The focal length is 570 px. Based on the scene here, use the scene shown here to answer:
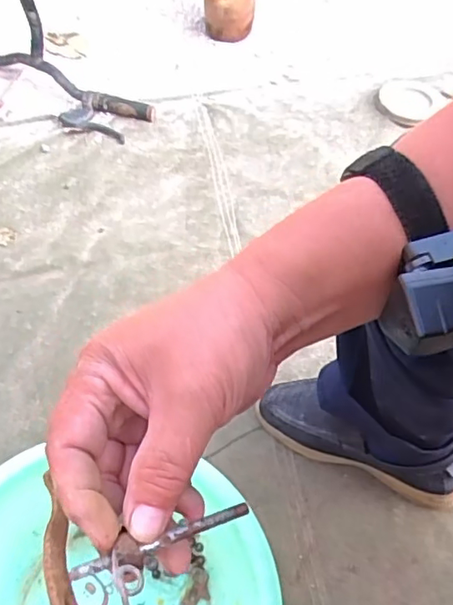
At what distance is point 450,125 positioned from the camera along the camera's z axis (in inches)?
10.81

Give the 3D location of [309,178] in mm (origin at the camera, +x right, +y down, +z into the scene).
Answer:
(143, -215, 1003)

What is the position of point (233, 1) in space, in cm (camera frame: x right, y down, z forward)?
(1.2, -60.0, 116.0)

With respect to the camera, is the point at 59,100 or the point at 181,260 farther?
the point at 59,100

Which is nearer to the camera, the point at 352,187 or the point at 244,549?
the point at 352,187

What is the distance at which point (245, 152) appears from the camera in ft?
3.47

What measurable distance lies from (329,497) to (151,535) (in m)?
0.53

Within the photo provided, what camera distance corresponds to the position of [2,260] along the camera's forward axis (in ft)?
2.88

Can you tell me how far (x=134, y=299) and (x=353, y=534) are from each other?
0.45 meters

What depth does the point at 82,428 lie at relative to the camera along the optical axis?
0.23 meters

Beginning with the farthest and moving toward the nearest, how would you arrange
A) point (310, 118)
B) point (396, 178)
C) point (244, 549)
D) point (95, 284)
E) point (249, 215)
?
1. point (310, 118)
2. point (249, 215)
3. point (95, 284)
4. point (244, 549)
5. point (396, 178)

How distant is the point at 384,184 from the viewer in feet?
0.90

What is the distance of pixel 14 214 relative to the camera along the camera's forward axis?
947 mm

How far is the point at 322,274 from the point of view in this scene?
0.865 feet

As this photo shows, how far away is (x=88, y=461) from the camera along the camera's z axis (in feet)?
0.76

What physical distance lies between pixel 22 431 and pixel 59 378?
91 mm

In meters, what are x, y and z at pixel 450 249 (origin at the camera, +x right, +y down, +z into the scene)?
(0.100, -0.024, 0.259)

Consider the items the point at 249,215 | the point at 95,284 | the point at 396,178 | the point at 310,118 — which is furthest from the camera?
the point at 310,118

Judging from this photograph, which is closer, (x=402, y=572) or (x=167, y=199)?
(x=402, y=572)

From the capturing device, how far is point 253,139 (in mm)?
1072

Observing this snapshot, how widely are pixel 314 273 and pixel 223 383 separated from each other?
0.07 metres

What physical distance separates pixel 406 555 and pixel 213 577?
229mm

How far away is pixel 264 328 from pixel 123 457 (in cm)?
9.0
